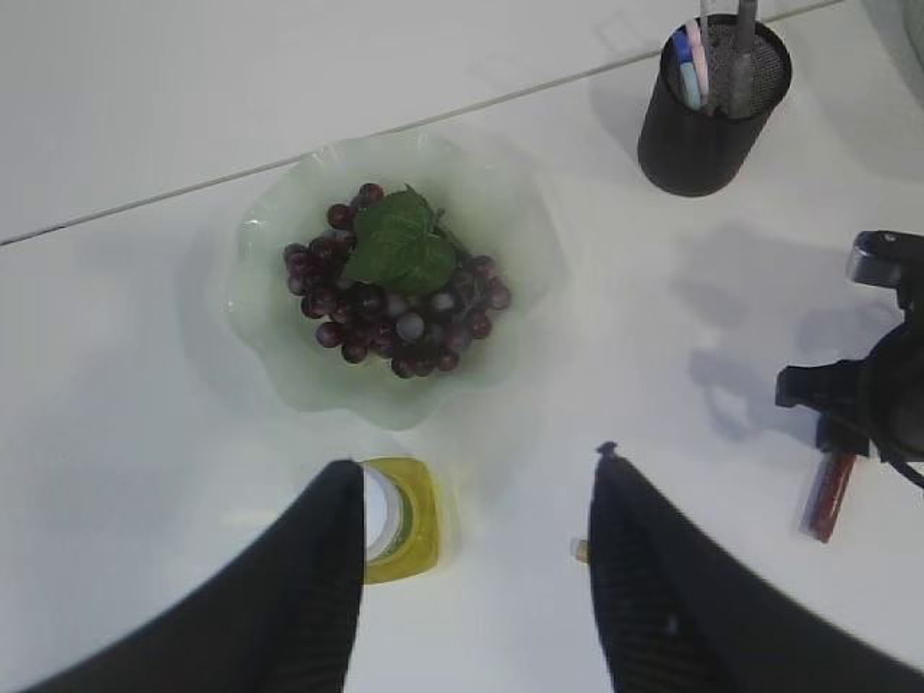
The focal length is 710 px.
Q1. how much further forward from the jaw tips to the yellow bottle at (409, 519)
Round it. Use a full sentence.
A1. In the gripper's forward direction, the gap from the tips to the yellow bottle at (409, 519) measures 7 in.

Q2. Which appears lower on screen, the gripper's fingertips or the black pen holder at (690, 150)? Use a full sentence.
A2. In the photo, the gripper's fingertips appear lower than the black pen holder at (690, 150).

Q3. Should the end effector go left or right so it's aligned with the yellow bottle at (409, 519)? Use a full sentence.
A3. Horizontally, the yellow bottle at (409, 519) is offset from the gripper to the left.

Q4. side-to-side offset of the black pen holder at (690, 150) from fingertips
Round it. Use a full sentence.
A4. The arm's lateral step to align the jaws with the black pen holder at (690, 150) is 6 in right.

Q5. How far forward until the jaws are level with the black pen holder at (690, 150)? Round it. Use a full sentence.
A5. The forward distance from the fingertips along the approach axis to the black pen holder at (690, 150) is 16 in.

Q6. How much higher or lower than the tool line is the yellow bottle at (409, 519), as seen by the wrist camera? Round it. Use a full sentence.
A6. Seen from the wrist camera, the yellow bottle at (409, 519) sits off the gripper axis vertically, at 5 in down.

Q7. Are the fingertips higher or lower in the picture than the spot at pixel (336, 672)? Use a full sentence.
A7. The fingertips are higher in the picture.

